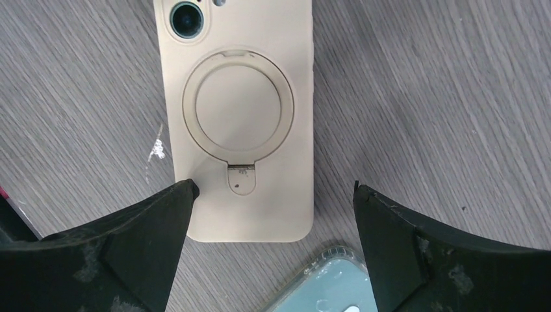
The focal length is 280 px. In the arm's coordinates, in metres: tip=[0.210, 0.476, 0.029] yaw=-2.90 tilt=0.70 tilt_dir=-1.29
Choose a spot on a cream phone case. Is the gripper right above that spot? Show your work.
Cream phone case: at (238, 58)
Going straight down, the gripper lands at: (271, 188)
Offset right in the picture ≈ -0.016 m
Offset up in the picture ≈ 0.066 m
Picture right, in the arm's axes = (cos(yaw), sin(yaw)) = (cos(-2.90), sin(-2.90)) = (-0.971, -0.239)
Picture up, in the arm's axes = (-sin(yaw), cos(yaw)) = (0.239, -0.971)
Move = offset right × picture right + offset up × picture up = -0.016 × (-0.971, -0.239) + 0.066 × (0.239, -0.971) = (0.031, -0.060) m
Goal = tip + move = (0.210, 0.476) + (0.031, -0.060) = (0.241, 0.416) m
Length of the move = √(0.031² + (-0.060)²) = 0.068 m
Lined up (within 0.02 m)? 0.068 ≥ 0.02, so no
